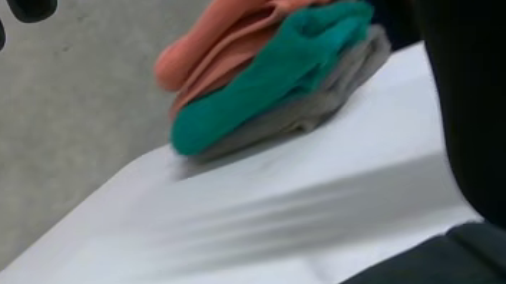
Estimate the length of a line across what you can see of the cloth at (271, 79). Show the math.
Physical size ~ 24.1 cm
Opposite edges: (184, 154), (361, 2)
Apparent size = sqrt((361 - 184)**2 + (154 - 2)**2) = 233 px
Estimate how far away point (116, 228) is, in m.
0.602
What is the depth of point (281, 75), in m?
0.509
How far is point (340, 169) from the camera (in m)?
0.425
